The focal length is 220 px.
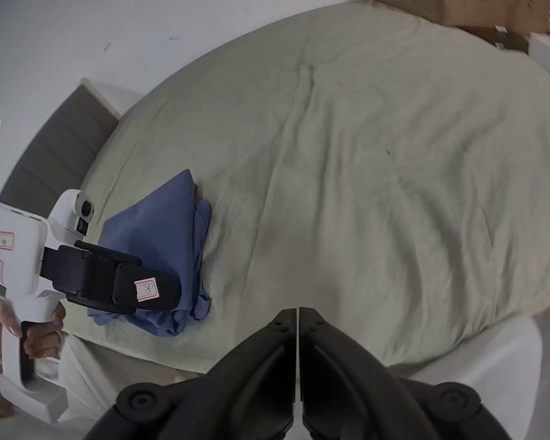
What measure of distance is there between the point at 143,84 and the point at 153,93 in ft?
0.70

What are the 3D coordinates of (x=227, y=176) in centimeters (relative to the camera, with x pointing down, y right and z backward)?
(-5.7, -6.3, -28.5)

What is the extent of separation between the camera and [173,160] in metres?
0.38

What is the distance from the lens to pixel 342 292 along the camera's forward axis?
0.547ft

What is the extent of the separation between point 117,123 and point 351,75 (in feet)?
4.37

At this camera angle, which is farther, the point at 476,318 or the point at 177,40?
the point at 177,40

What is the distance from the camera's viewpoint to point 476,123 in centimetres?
17.2

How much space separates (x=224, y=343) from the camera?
18.5 cm

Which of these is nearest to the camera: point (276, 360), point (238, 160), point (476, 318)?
point (276, 360)

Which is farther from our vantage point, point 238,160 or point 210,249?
point 238,160

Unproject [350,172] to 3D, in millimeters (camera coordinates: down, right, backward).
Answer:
(-49, 76, -212)

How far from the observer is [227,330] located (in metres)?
0.19

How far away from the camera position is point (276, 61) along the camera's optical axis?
0.43 meters

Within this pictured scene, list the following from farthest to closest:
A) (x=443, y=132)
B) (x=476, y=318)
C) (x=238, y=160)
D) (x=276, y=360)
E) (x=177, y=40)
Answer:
(x=177, y=40) → (x=238, y=160) → (x=443, y=132) → (x=476, y=318) → (x=276, y=360)

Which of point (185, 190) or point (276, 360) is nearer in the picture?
point (276, 360)

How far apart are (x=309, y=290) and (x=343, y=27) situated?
64.6 cm

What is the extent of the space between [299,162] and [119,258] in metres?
0.21

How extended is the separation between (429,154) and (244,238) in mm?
215

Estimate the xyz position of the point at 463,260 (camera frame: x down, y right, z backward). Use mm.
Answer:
(33, 151, -133)

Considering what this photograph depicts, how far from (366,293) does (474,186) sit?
14.8cm

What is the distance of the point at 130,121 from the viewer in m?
0.78

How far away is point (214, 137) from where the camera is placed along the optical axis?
1.153 feet

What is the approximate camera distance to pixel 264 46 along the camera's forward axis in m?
0.54
